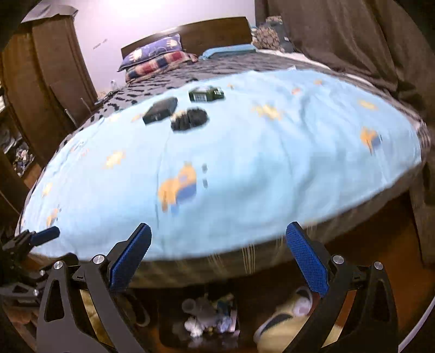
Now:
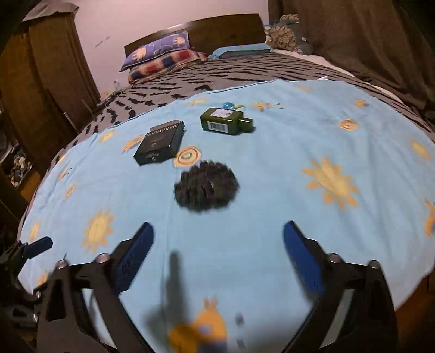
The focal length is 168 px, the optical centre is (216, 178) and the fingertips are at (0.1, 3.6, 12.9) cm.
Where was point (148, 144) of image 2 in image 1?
[153, 110]
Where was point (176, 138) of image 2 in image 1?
[172, 106]
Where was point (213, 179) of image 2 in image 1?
[194, 113]
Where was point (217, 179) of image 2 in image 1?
[196, 114]
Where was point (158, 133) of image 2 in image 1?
[159, 104]
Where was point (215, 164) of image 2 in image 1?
[196, 109]
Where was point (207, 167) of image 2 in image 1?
[190, 110]
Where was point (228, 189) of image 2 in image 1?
[202, 118]
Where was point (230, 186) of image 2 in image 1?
[204, 117]
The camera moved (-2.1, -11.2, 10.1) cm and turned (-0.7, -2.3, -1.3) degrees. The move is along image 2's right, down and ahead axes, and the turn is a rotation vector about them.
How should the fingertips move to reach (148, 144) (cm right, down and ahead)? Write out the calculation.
Same point in image 1: (153, 110)
Lens distortion: too large to triangulate
Depth by eye ≈ 25.5 cm
Right of the camera ≈ -11.2 cm
Down from the camera ≈ -5.6 cm
From the fingertips = (right, down, depth) - fingertips = (-11.2, -5.6, 25.5) - (0.1, 3.6, 12.9) = (-11.3, -9.2, 12.6) cm
Between the fingers? no
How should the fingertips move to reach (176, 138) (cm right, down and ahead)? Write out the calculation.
Same point in image 1: (172, 106)
Lens distortion: too large to triangulate
Depth by eye ≈ 25.7 cm
Right of the camera ≈ -6.4 cm
Down from the camera ≈ -6.4 cm
From the fingertips = (right, down, depth) - fingertips = (-6.4, -6.4, 25.7) - (0.1, 3.6, 12.9) = (-6.5, -10.0, 12.8) cm
Between the fingers? no
